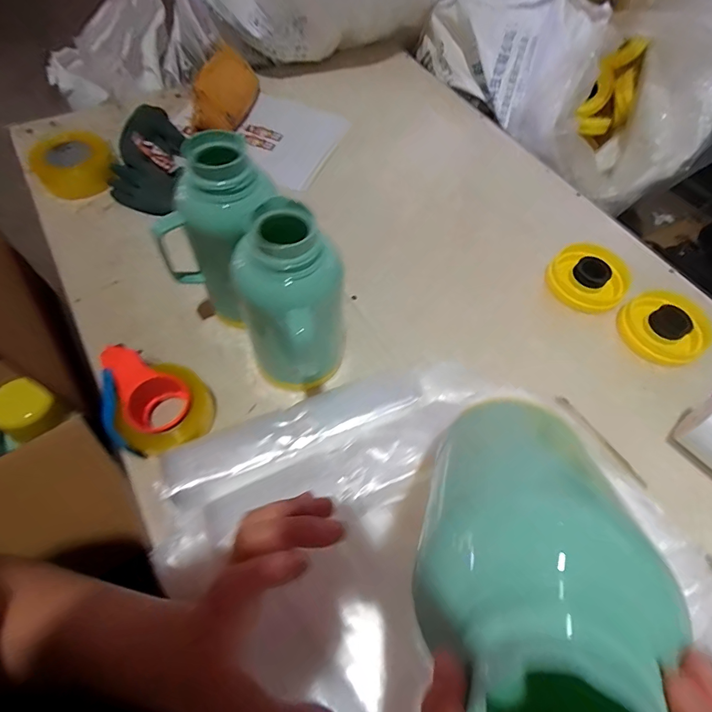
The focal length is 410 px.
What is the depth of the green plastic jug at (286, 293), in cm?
51.8
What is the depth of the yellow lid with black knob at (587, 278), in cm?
72.6
